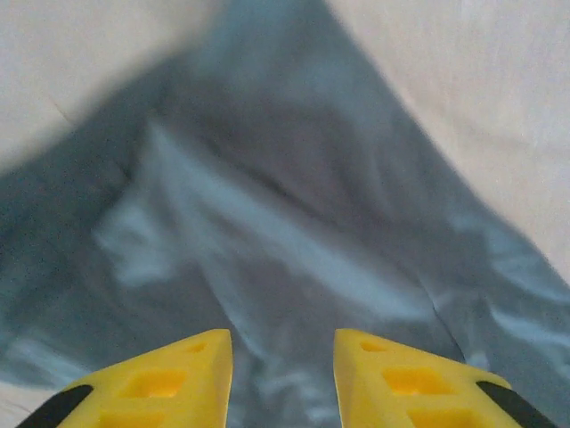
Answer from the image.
What's the distance to the surface at (187, 51) from the camera position? No need to be exact. Answer in a sentence. The z-distance from the camera to the surface at (187, 51) is 17 cm.
What distance separates the surface at (497, 42) from the camera? No need to be exact. Answer in a sentence. The surface at (497, 42) has a depth from the camera of 22 cm.
depth from camera for the surface at (509, 39)
No need to be exact. Answer in a sentence. The surface at (509, 39) sits 22 cm from the camera.
